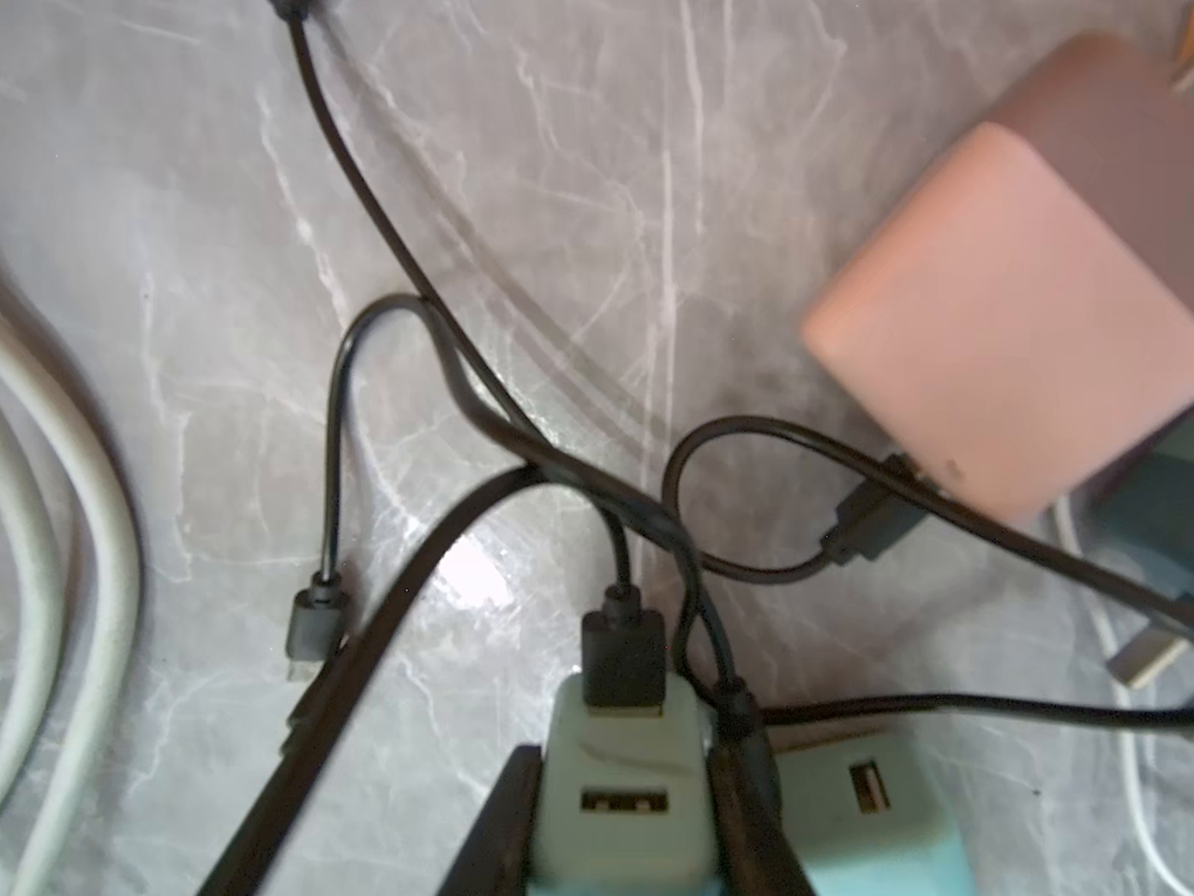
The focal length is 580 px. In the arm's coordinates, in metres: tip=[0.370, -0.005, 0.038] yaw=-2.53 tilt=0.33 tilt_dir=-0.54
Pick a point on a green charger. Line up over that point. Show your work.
Green charger: pixel (620, 843)
Going straight down, the gripper lands at: (627, 774)
Gap right in the image ≈ 0.002 m
Gap up in the image ≈ 0.007 m (measured parallel to the ground, though from here the point appears below the landing spot)
Image right, in the arm's axes = (cos(yaw), sin(yaw)) = (cos(-2.53), sin(-2.53)) = (-0.819, -0.574)
Image up, in the arm's axes = (-sin(yaw), cos(yaw)) = (0.574, -0.819)
Move = gap right × image right + gap up × image up = 0.002 × (-0.819, -0.574) + 0.007 × (0.574, -0.819) = (0.002, -0.007) m
Goal = tip + move = (0.370, -0.005) + (0.002, -0.007) = (0.372, -0.012) m
Distance to move = √(0.002² + (-0.007)²) = 0.007 m
Lined up before moving (within 0.02 m)? 0.007 < 0.02, so yes
